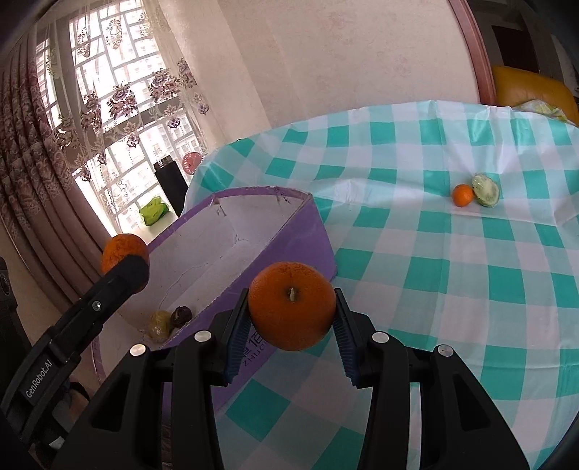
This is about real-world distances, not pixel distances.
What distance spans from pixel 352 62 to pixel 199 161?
28.40 inches

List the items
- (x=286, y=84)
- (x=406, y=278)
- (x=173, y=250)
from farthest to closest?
(x=286, y=84) > (x=173, y=250) > (x=406, y=278)

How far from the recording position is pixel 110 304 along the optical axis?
3.28 inches

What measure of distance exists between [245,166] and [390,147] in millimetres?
315

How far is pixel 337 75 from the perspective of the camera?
722mm

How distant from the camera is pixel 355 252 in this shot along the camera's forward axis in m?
0.325

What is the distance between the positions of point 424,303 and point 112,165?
1.232m

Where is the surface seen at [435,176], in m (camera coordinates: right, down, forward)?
(0.286, -0.127, 0.363)

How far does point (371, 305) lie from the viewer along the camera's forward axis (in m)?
0.243

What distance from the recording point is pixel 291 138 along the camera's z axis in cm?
53.5

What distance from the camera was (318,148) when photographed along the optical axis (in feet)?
1.671

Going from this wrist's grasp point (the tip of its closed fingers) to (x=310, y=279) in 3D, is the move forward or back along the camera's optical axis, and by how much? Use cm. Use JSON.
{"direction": "back", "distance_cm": 2.8}

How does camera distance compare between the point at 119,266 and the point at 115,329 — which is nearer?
the point at 119,266

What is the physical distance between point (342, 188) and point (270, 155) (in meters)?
0.204

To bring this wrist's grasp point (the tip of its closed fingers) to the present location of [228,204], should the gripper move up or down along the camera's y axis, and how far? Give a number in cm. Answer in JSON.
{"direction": "up", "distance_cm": 10.4}

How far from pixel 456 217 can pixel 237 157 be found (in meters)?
0.438

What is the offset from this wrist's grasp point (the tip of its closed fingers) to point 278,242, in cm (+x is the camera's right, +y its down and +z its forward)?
(-1.3, -3.4, 7.6)

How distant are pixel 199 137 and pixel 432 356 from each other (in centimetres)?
143.0

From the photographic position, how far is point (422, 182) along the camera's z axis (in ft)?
1.239

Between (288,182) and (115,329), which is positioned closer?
(115,329)

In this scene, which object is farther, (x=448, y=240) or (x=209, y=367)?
(x=448, y=240)

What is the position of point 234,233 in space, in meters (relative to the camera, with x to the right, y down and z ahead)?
(-0.118, -0.013, 0.457)

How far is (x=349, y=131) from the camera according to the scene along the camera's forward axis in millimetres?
470

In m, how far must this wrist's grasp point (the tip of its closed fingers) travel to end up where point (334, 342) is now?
0.129

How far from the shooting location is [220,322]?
0.090 meters

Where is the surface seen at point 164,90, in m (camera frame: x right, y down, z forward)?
(-0.637, -0.751, 0.796)

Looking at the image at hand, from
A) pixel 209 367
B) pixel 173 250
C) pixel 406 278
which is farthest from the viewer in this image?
pixel 173 250
